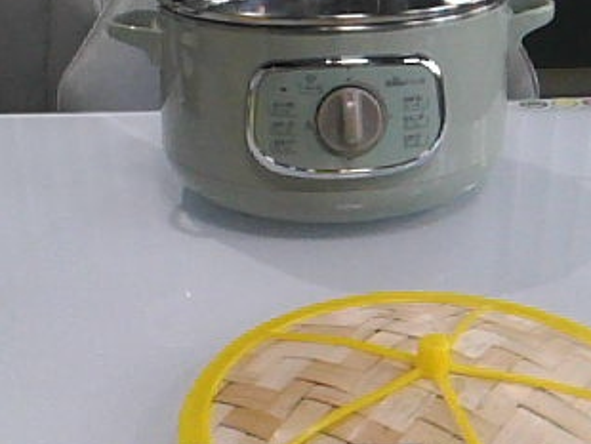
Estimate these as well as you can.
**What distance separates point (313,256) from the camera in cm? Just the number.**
59.5

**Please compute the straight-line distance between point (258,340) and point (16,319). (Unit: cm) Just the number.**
15.7

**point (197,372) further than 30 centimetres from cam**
Yes.

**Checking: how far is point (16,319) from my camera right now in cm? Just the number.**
53.0

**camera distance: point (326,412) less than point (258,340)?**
Yes.

